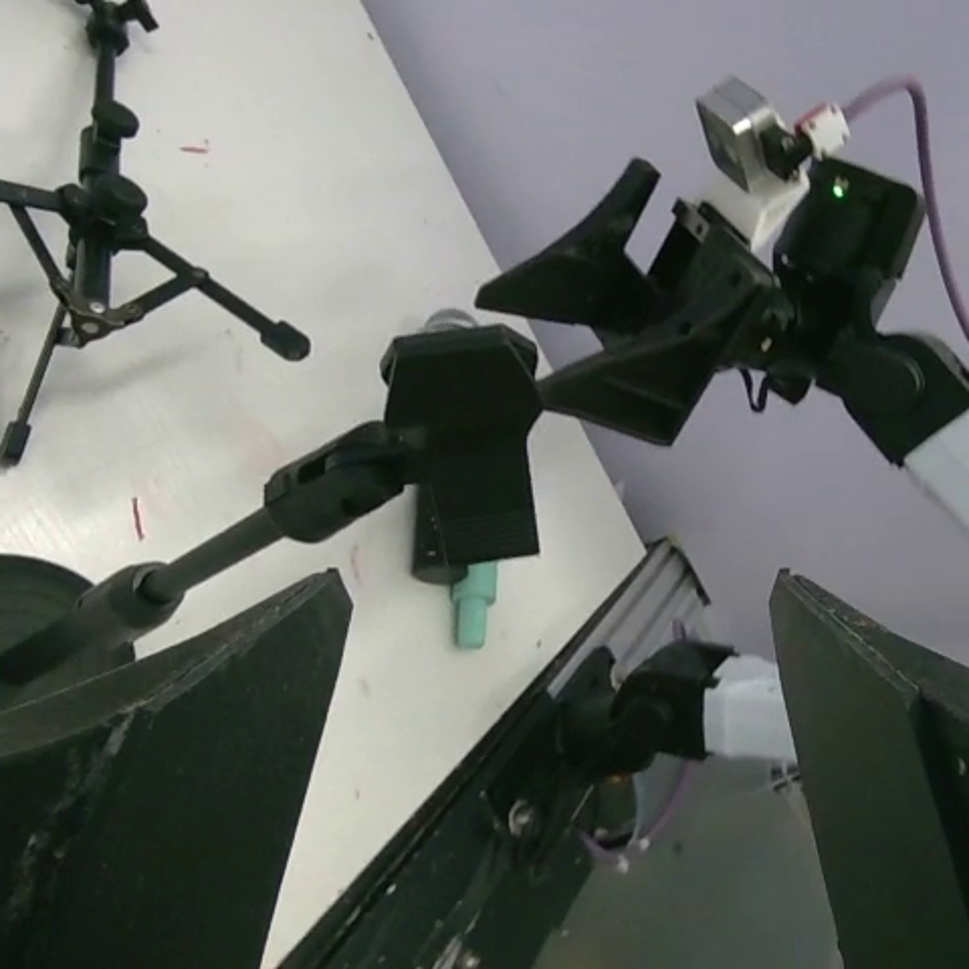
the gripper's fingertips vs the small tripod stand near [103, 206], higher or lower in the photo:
lower
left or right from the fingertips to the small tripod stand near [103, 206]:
left
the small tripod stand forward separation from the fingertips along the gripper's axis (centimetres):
26.3
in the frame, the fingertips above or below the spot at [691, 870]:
above
